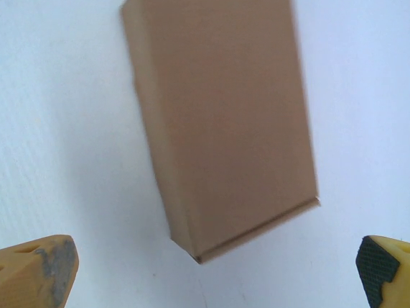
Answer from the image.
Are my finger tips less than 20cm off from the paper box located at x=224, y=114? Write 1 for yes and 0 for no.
1

